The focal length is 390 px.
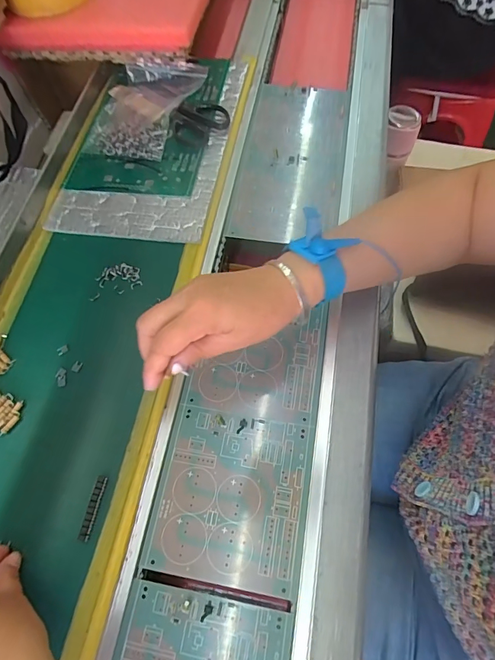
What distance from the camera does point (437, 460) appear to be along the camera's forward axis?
0.373 metres

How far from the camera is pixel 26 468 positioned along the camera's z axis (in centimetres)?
33.0

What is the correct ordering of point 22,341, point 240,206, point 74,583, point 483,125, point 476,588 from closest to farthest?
1. point 476,588
2. point 74,583
3. point 22,341
4. point 240,206
5. point 483,125

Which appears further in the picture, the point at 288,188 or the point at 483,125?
the point at 483,125

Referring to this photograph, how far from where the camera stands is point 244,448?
339mm

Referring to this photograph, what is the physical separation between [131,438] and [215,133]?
1.180ft

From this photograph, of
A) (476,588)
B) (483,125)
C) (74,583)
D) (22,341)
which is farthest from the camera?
(483,125)

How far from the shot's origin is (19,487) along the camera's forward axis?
1.060ft

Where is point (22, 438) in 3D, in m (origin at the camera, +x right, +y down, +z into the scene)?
(-0.195, 0.094, 0.340)

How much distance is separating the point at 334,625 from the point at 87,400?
0.264 meters

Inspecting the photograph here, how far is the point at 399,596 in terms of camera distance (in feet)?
1.311

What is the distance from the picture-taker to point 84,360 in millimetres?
367

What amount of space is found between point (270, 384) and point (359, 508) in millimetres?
124

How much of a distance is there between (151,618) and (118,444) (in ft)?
0.434

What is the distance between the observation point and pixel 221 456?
13.24 inches

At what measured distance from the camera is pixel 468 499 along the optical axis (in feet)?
0.985

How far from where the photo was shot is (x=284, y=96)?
0.530 metres

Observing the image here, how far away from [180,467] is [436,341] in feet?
1.532

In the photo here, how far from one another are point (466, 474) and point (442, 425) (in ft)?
0.323

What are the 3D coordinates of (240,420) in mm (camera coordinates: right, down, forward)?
(-7, 81, 348)

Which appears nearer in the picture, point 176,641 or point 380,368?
point 176,641

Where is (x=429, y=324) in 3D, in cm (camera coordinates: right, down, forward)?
(28.8, -0.8, 62.1)
